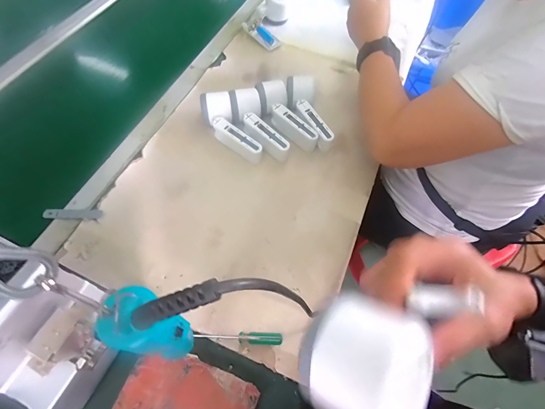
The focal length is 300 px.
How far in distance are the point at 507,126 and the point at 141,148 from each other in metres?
0.55

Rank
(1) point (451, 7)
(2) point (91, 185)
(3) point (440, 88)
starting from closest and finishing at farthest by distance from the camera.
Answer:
(3) point (440, 88) → (2) point (91, 185) → (1) point (451, 7)

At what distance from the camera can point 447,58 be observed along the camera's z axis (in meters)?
0.49

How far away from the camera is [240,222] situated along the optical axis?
0.47 m

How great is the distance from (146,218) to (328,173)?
31.5 centimetres

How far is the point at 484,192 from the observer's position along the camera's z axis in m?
0.51

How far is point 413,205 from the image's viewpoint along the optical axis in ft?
2.05

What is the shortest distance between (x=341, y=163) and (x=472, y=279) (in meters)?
0.36

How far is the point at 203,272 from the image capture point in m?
0.44

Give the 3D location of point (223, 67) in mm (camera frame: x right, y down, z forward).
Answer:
(-105, -294, 636)

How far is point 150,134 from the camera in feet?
1.80

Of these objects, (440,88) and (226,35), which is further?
(226,35)

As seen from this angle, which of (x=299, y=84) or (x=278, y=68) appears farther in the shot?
(x=278, y=68)

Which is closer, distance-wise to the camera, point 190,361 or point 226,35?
point 190,361

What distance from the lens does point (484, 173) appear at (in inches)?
19.23

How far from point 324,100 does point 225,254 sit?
1.272 feet

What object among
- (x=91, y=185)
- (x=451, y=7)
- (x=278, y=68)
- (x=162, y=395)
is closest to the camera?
(x=162, y=395)

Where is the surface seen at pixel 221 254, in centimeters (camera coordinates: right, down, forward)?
(-7.8, 7.6, 45.0)

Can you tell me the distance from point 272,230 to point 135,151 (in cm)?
28.5

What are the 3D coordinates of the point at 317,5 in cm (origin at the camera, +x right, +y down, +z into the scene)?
(12.0, -52.4, 78.1)

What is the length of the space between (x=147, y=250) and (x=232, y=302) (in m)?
0.15

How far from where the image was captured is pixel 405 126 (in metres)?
0.41

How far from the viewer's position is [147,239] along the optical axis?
0.46 meters
